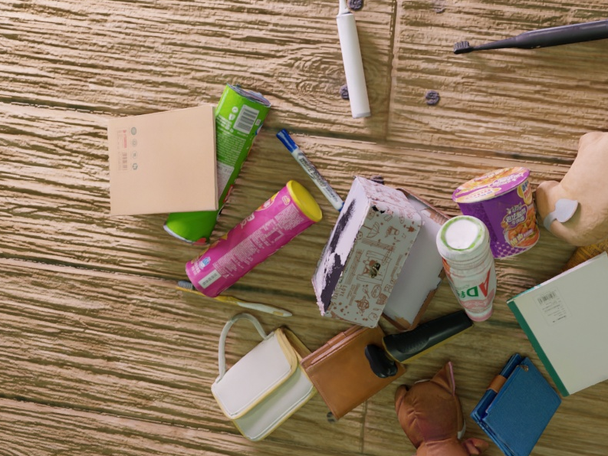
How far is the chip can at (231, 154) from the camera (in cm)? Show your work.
Opposite edges: (252, 90), (185, 241)
Real span across the view ≈ 24.0 cm
Span in pixels = √((252 − 185)² + (241 − 90)²) = 165 px
Focal length ≈ 700 px
Distance = focal length × real span / span in pixels = 700 × 24.0 / 165 = 101.8 cm
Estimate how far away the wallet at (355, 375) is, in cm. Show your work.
Opposite edges: (308, 379), (384, 334)
Real span across the view ≈ 13.3 cm
Span in pixels = √((384 − 308)² + (379 − 334)²) = 88 px
Distance = focal length × real span / span in pixels = 700 × 13.3 / 88 = 105.8 cm
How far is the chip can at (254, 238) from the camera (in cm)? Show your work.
Opposite edges: (194, 288), (311, 195)
Real span across the view ≈ 22.1 cm
Span in pixels = √((311 − 194)² + (288 − 195)²) = 149 px
Distance = focal length × real span / span in pixels = 700 × 22.1 / 149 = 103.8 cm
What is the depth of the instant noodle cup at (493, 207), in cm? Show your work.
Opposite edges: (485, 173), (518, 254)
Real span across the view ≈ 12.0 cm
Span in pixels = √((518 − 485)² + (254 − 173)²) = 87 px
Distance = focal length × real span / span in pixels = 700 × 12.0 / 87 = 96.6 cm
